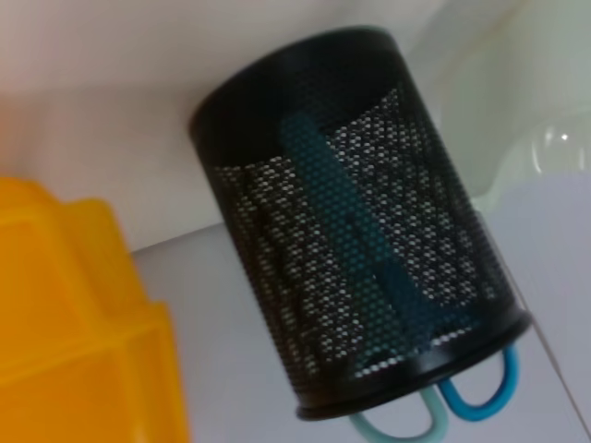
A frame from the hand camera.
How far apart are point 508,89 and point 572,52 in real space, point to point?
Answer: 2.4 centimeters.
Point 201,262 vs point 154,77, which is nearer the lens?
Answer: Point 154,77.
Compute the depth of point 218,236 in camera coordinates.
Answer: 36.9 centimeters.
From this vantage point, how far off is point 508,89?
Answer: 19.6 centimeters.
From the camera, how far is point 572,52?
Answer: 17.7 centimeters.
Checking: how far is point 192,157 from point 218,236?
Answer: 15.1 centimeters.
